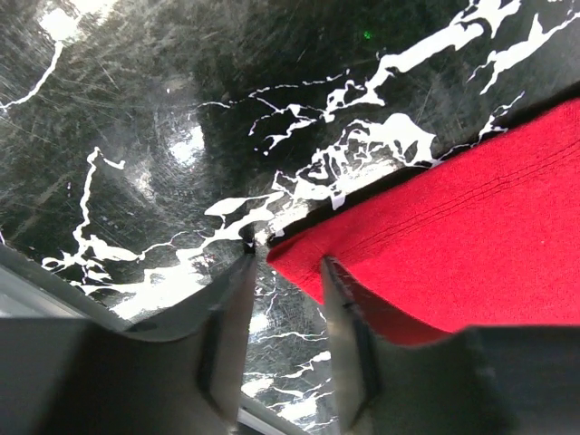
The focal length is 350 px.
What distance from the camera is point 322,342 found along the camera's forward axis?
0.625ft

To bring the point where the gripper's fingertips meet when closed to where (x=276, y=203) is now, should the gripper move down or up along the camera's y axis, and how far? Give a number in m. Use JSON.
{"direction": "up", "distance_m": 0.026}

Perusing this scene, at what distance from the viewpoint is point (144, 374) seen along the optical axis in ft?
0.16

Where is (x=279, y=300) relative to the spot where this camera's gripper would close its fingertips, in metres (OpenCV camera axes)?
(-0.004, 0.018, 0.018)

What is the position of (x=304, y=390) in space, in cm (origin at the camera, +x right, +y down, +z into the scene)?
(0.9, 10.7, 22.3)

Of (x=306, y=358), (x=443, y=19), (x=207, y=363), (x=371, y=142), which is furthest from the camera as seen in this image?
(x=306, y=358)

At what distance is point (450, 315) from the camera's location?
0.18 metres

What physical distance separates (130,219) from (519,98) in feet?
0.46

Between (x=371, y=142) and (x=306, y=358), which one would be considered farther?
(x=306, y=358)

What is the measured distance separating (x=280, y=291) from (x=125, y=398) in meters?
0.12

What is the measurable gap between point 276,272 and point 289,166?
0.173ft

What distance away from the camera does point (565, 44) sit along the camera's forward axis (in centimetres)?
10.2

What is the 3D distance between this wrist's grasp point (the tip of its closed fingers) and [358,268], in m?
0.03

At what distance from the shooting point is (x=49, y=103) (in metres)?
0.11

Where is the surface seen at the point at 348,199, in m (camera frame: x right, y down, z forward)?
(0.021, -0.008, 0.133)

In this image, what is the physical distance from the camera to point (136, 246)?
0.467ft

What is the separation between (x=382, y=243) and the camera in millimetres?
143

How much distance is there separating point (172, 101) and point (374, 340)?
8.9cm

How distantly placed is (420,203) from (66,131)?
124 mm

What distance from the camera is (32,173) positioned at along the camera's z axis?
120mm

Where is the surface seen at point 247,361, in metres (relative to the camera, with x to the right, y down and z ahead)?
(-0.025, 0.079, 0.198)

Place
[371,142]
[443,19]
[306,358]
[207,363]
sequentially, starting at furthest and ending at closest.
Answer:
[306,358]
[371,142]
[443,19]
[207,363]

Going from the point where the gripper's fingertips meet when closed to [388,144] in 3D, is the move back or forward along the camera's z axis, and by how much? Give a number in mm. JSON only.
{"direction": "back", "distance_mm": 30}

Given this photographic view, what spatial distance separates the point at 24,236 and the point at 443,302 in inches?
7.22

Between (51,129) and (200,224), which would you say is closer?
(51,129)

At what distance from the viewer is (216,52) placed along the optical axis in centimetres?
9.9
